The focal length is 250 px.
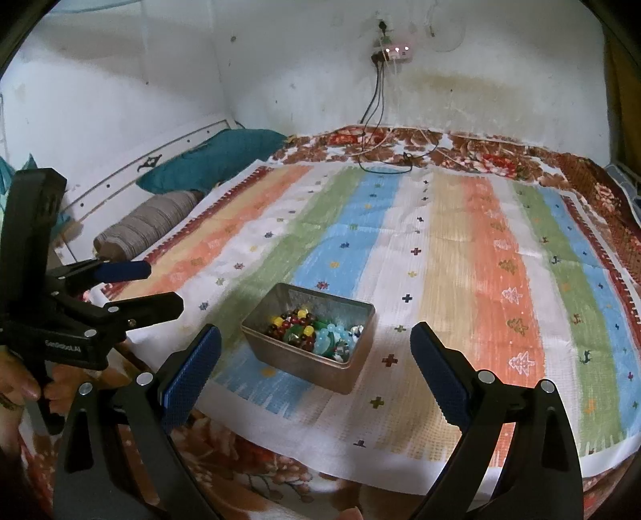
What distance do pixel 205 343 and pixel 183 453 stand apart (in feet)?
0.794

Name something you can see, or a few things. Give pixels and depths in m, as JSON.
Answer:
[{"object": "tin", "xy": [341, 372], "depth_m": 0.229}]

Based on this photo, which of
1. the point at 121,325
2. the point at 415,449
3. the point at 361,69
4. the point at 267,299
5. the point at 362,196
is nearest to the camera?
the point at 121,325

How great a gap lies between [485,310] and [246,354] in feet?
1.179

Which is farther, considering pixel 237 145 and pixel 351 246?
pixel 237 145

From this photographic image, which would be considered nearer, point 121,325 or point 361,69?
point 121,325

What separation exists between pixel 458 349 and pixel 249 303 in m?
0.328

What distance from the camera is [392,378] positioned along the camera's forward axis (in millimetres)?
259

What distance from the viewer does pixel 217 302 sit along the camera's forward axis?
16.06 inches

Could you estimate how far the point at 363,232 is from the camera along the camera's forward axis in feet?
1.690

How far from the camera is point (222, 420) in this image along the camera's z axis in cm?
23.0

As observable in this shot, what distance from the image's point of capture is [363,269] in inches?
16.88

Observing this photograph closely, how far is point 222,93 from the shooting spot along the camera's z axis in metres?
1.136

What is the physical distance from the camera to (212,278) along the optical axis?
1.520 ft

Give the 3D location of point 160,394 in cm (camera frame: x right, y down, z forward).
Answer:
(-5.2, 4.4, 6.0)

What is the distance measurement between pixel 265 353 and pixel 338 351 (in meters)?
0.094

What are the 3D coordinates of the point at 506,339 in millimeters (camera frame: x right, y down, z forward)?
(263, 110, 262)

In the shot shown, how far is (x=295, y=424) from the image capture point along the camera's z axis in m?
0.225
